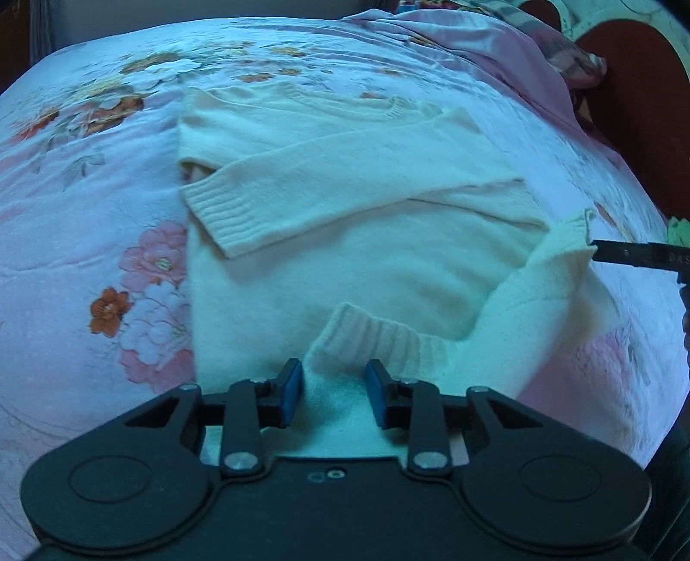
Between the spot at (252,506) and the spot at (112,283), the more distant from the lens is the spot at (112,283).
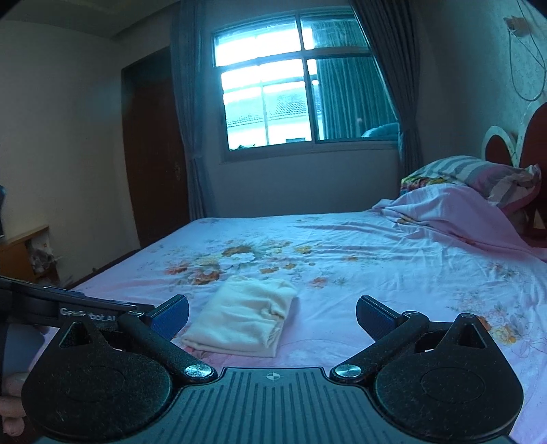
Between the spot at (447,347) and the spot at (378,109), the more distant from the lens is the spot at (378,109).
